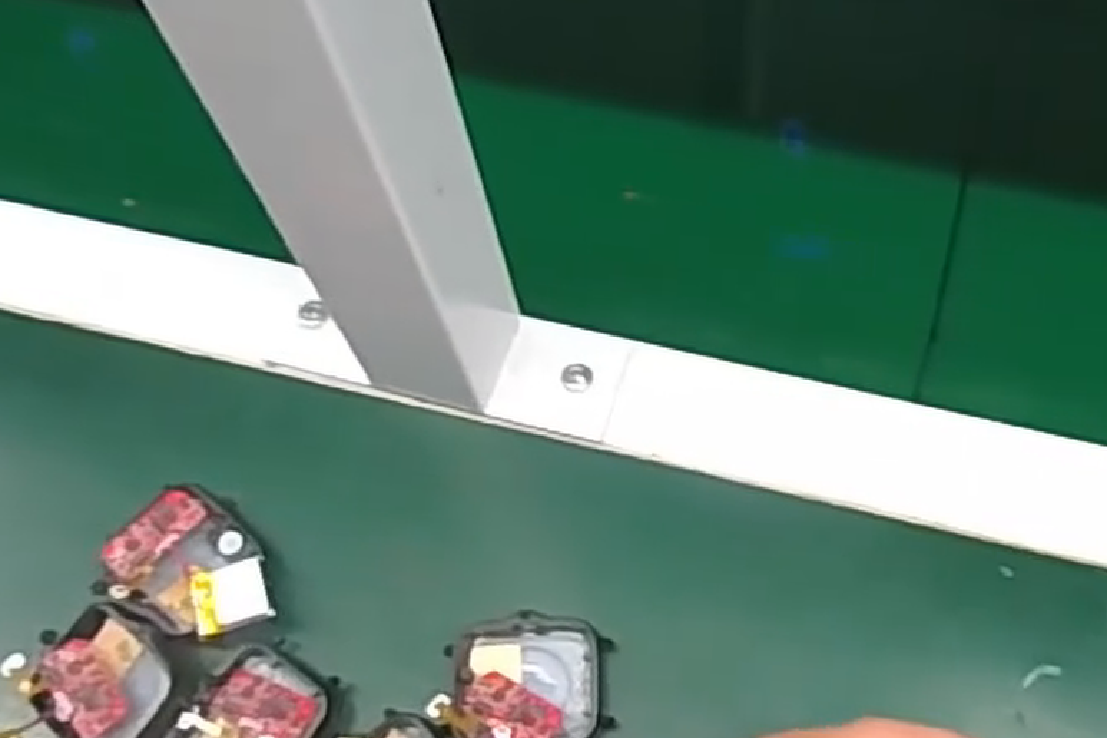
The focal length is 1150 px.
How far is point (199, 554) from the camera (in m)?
0.341
